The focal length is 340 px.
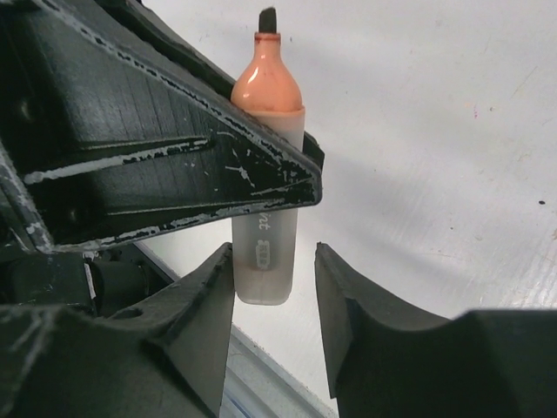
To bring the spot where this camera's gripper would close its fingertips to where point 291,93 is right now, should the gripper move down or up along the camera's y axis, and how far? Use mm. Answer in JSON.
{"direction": "up", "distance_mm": 51}

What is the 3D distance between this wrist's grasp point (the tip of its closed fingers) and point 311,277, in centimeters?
14.7

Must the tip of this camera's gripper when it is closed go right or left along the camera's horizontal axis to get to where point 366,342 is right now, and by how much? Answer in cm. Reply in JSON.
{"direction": "right", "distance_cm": 1.8}

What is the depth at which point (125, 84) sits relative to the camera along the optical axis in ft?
0.283

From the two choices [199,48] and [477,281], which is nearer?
[477,281]

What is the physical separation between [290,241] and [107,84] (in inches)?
2.86

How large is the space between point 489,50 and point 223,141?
23.7 cm

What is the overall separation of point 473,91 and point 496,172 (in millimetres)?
61

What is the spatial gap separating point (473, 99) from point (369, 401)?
0.781ft

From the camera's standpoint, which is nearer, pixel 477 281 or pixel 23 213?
pixel 23 213

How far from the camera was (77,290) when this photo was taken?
0.300 m

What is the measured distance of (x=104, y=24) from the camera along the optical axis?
0.262 feet

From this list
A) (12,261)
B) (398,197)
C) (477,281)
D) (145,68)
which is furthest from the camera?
(12,261)

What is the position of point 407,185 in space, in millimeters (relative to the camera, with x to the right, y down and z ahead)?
(97, -19, 255)

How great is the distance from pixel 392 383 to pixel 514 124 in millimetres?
232

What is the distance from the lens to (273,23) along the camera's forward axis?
3.62 inches

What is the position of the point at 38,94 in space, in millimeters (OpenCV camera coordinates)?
(-63, -30, 87)

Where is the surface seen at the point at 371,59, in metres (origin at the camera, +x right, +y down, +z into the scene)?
(0.077, -0.128, 0.284)

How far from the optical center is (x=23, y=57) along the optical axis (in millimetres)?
83

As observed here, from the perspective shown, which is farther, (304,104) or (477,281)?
(304,104)

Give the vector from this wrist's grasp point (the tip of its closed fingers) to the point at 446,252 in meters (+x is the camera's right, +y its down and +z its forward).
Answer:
(0.118, 0.011, 0.087)

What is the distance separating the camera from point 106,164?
9.3cm

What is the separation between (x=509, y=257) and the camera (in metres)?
0.216

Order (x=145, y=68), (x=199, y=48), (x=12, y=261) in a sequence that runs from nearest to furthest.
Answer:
(x=145, y=68)
(x=12, y=261)
(x=199, y=48)

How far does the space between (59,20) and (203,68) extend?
0.039m

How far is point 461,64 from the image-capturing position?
0.246m

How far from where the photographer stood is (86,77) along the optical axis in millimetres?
85
